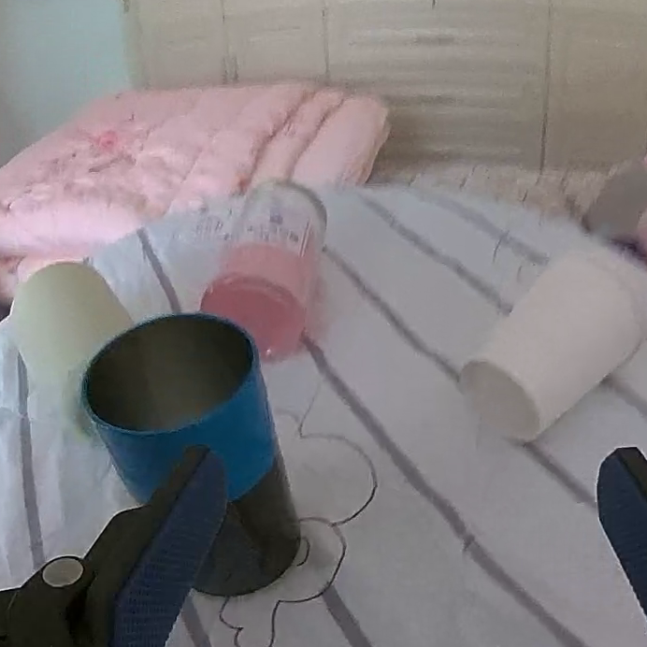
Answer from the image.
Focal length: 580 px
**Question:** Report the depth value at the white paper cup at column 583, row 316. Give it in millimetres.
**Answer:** About 284 mm

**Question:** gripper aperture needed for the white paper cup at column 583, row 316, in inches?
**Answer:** About 2.3 in

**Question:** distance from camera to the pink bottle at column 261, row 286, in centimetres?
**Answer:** About 32.3 cm

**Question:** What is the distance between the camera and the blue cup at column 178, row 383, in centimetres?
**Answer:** About 21.8 cm

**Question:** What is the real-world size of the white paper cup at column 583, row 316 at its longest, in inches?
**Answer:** About 4.4 in

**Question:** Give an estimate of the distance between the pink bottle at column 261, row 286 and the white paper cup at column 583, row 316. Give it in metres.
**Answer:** About 0.178 m

